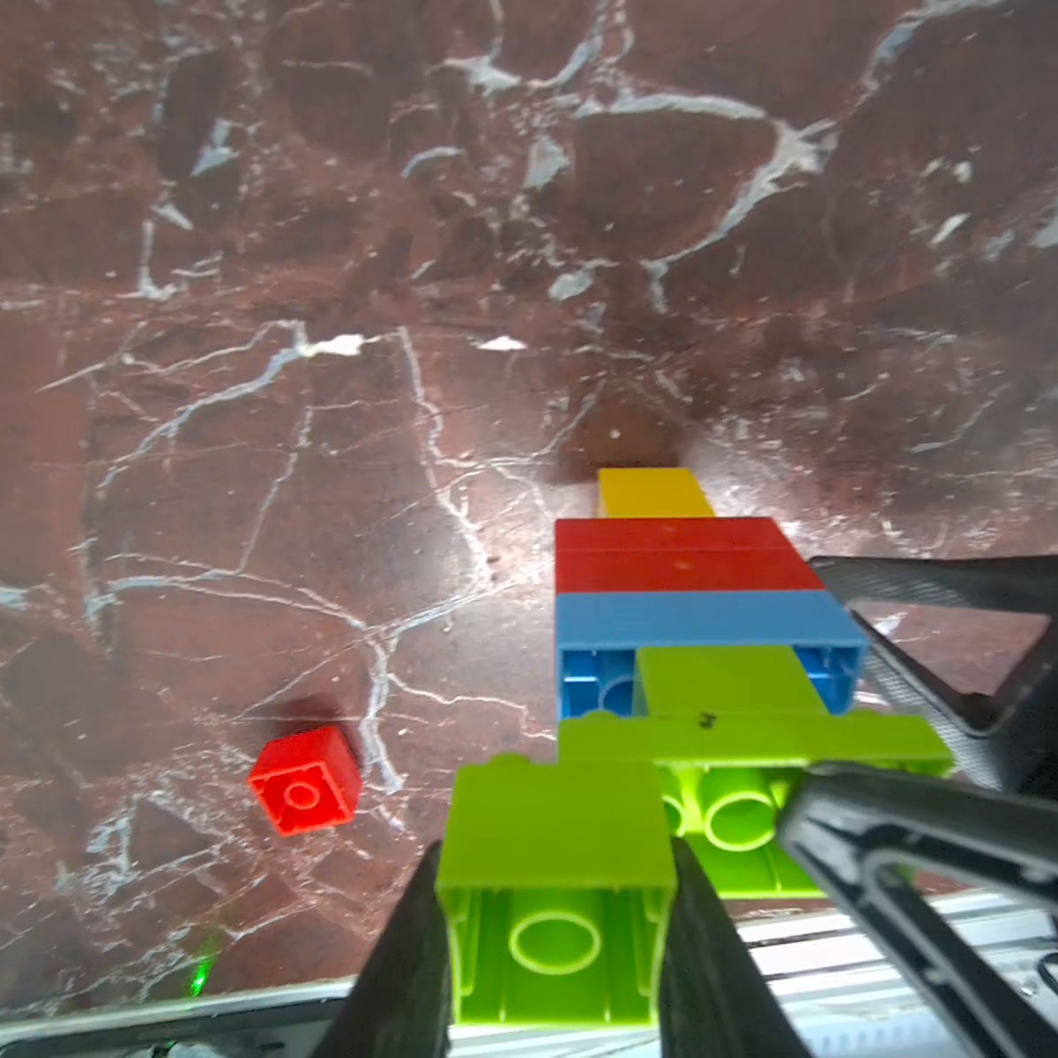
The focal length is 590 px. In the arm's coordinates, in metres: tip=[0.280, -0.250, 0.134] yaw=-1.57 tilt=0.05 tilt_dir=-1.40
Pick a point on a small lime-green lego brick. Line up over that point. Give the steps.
Small lime-green lego brick: at (555, 883)
Spot straight below the gripper: (558, 863)
Gap right in the image ≈ -0.001 m
Gap up in the image ≈ 0.014 m (measured in the arm's xy plane; from this camera angle, the point appears below the landing spot)
Image right, in the arm's axes = (cos(yaw), sin(yaw)) = (cos(-1.57), sin(-1.57)) = (0.001, -1.000)
Image up, in the arm's axes = (-sin(yaw), cos(yaw)) = (1.000, 0.001)
Move = gap right × image right + gap up × image up = -0.001 × (0.001, -1.000) + 0.014 × (1.000, 0.001) = (0.014, 0.001) m
Goal = tip + move = (0.280, -0.250) + (0.014, 0.001) = (0.294, -0.249) m
Distance to move = √(0.014² + 0.001²) = 0.014 m
Lined up already (within 0.02 m)? 0.014 < 0.02, so yes
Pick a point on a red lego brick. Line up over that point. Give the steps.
Red lego brick: at (308, 784)
Spot straight below the gripper: (558, 863)
Gap right in the image ≈ -0.094 m
Gap up in the image ≈ -0.102 m (measured in the arm's xy plane; from this camera angle, the point appears above the landing spot)
Image right, in the arm's axes = (cos(yaw), sin(yaw)) = (cos(-1.57), sin(-1.57)) = (0.001, -1.000)
Image up, in the arm's axes = (-sin(yaw), cos(yaw)) = (1.000, 0.001)
Move = gap right × image right + gap up × image up = -0.094 × (0.001, -1.000) + (-0.102) × (1.000, 0.001) = (-0.102, 0.094) m
Goal = tip + move = (0.280, -0.250) + (-0.102, 0.094) = (0.178, -0.156) m
Distance to move = √((-0.102)² + 0.094²) = 0.139 m
Lined up already (within 0.02 m)? 0.139 ≥ 0.02, so no
